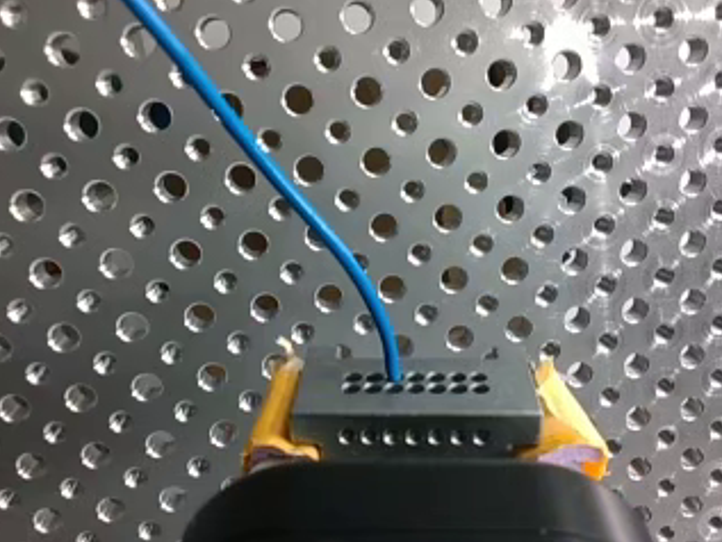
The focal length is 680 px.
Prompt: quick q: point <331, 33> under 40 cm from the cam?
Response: yes

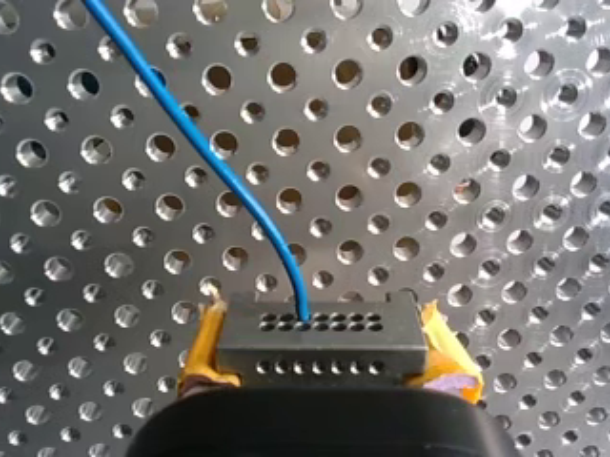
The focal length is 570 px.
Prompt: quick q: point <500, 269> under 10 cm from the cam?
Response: no

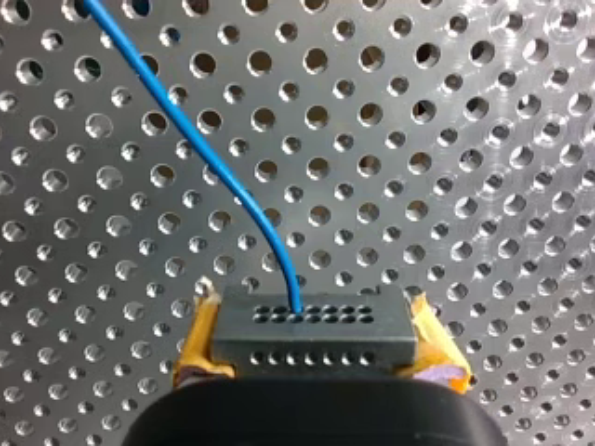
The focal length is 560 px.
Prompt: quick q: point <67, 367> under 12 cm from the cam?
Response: no

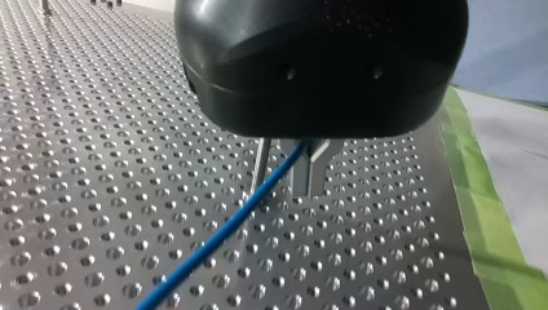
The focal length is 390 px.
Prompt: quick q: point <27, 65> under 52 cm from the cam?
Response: yes

